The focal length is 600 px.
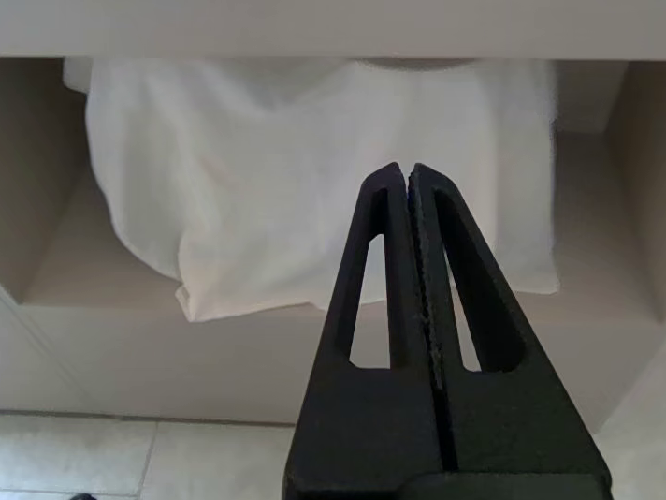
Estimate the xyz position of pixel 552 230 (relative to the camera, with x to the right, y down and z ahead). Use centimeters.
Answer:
(30.4, -2.7, 82.4)

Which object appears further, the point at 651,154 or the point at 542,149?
the point at 651,154

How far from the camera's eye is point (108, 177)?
712 millimetres

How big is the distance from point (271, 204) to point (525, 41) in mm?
364

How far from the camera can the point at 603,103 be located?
88.9 centimetres

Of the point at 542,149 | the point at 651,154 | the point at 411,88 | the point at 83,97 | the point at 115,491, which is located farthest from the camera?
the point at 115,491

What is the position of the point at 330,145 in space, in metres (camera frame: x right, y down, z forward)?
(-0.002, -0.112, 0.644)

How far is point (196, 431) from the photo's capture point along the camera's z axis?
1.12 meters

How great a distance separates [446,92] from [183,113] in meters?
0.28

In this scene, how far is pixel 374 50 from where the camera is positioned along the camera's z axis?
0.44 metres

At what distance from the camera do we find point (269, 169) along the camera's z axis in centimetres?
67.7

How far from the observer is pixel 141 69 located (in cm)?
60.6

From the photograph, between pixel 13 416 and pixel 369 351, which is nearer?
pixel 369 351

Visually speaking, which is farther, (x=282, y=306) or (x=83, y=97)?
(x=83, y=97)

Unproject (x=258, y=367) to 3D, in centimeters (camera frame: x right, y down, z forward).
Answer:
(-10.9, 17.1, 90.6)

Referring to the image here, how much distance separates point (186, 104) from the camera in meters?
0.63

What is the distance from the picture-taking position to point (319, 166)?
66.5 centimetres

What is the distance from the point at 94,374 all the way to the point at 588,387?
753 millimetres

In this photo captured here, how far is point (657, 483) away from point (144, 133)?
3.209ft

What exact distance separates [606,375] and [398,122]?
1.667 ft

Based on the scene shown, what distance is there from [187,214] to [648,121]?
0.60m

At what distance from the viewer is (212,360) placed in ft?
2.95

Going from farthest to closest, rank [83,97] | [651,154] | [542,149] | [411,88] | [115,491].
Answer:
[115,491], [83,97], [651,154], [542,149], [411,88]
